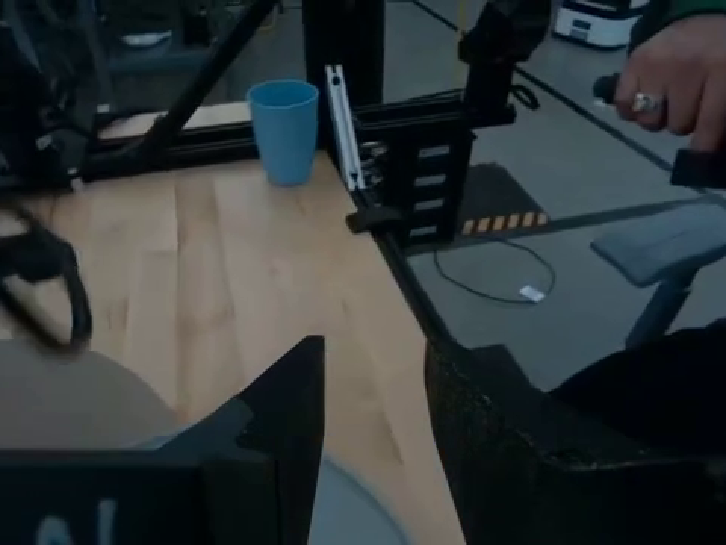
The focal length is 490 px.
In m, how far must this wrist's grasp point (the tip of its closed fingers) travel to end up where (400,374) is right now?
0.284

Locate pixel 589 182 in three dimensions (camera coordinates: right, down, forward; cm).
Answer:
(107.2, -42.8, 237.5)

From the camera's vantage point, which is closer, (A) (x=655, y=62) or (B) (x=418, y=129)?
(A) (x=655, y=62)

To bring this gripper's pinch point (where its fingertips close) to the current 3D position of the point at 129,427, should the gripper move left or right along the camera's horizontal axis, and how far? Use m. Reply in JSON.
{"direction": "left", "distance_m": 0.171}

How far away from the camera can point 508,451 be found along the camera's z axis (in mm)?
69

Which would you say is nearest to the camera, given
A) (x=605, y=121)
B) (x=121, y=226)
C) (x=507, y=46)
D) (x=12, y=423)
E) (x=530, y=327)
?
(x=12, y=423)

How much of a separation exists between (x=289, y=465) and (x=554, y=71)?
3835 mm

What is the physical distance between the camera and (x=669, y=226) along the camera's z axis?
2.453 ft

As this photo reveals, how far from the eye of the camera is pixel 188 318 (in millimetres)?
426

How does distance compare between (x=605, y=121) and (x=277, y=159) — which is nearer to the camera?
(x=277, y=159)

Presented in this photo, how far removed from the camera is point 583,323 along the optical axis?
1.670 metres

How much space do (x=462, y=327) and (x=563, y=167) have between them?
129.3 cm

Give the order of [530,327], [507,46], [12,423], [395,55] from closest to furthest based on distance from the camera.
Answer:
[12,423] < [507,46] < [530,327] < [395,55]

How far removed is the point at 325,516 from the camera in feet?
0.965

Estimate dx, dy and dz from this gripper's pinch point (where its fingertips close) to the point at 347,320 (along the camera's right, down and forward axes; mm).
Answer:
(-19, 22, 320)

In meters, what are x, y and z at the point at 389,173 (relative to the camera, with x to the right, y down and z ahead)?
(0.038, -0.144, 0.718)

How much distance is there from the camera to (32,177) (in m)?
0.561

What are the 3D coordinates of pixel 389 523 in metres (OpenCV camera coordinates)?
(0.016, 0.150, 0.291)

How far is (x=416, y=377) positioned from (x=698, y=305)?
1.780 meters

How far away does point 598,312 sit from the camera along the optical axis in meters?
1.709

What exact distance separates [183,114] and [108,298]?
0.261 meters

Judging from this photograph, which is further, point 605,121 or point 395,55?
point 395,55

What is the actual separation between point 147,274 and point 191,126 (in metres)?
0.295

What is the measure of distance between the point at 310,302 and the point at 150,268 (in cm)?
16.8

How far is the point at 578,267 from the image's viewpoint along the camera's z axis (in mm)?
1894

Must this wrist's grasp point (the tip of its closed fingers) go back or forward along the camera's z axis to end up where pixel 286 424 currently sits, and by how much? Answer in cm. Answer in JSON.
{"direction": "back", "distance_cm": 4.4}

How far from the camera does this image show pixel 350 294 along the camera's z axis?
0.454 meters
